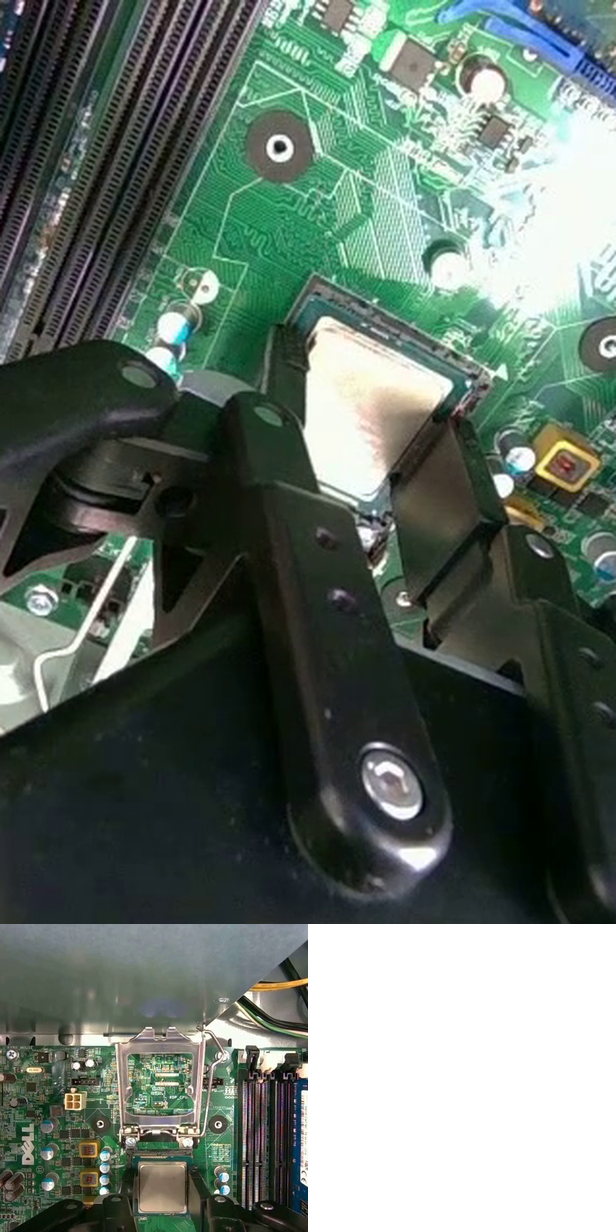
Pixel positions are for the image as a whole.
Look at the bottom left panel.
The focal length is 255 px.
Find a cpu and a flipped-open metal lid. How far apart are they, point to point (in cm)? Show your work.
Cpu: at (161, 1189), depth ≈ 15.5 cm
Flipped-open metal lid: at (124, 1085), depth ≈ 14.8 cm
Difference across the image ≈ 6.8 cm
Depth difference = 15.5 - 14.8 = 0.7 cm
Distance = √(difference across the image² + depth difference²) = √(6.8² + 0.7²) = 6.8 cm
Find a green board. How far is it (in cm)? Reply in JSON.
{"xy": [224, 1155], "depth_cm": 16.2}
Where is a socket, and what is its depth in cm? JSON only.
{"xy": [160, 1152], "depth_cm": 15.8}
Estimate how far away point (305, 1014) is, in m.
0.170
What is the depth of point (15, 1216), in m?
0.161
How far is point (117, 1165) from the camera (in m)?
0.162
